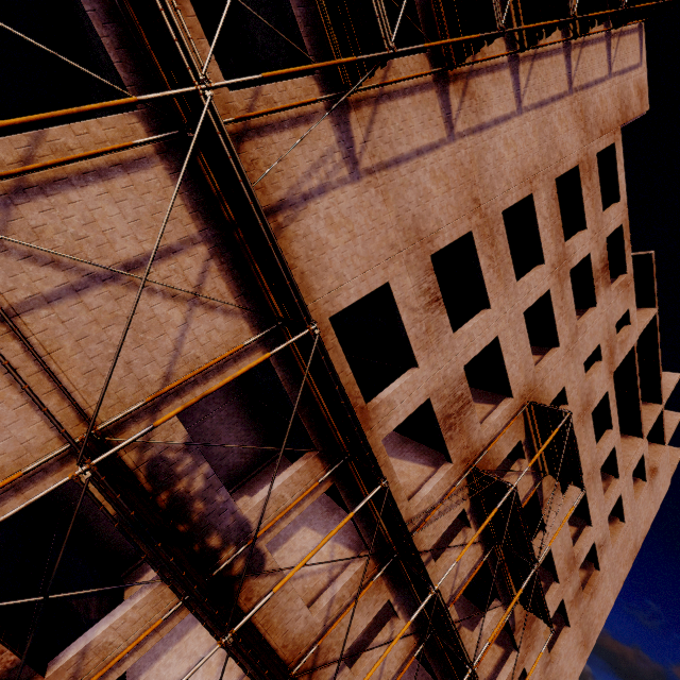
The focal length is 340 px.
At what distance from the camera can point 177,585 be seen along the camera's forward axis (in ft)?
23.3

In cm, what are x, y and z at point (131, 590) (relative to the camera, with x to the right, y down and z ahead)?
(-793, 950, 1291)

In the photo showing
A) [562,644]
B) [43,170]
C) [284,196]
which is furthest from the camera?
[562,644]

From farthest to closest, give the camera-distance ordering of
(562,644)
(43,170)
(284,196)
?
(562,644) > (284,196) > (43,170)

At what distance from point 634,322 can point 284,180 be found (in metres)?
22.7

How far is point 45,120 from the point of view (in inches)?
159

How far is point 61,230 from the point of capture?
5559 mm

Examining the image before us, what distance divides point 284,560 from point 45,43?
52.2 ft

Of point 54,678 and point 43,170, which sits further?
point 54,678

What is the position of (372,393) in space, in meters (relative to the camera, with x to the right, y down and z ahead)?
(1.43, 2.36, 14.97)

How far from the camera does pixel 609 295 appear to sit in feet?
58.3

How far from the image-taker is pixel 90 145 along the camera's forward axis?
18.6 ft

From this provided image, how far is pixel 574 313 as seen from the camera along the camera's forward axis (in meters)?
15.8

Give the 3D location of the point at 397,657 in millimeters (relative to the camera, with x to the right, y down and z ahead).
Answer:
(1897, 10392, 11141)

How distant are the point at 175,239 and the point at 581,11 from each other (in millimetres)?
17321

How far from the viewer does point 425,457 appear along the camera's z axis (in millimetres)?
13148

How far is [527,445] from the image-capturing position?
14523mm

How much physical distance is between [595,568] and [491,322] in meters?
20.0

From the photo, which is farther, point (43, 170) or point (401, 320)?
point (401, 320)

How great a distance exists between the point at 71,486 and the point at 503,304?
17230 millimetres

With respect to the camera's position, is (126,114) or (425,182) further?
(425,182)

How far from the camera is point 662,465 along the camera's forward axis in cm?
2611

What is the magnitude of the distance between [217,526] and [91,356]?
4395mm
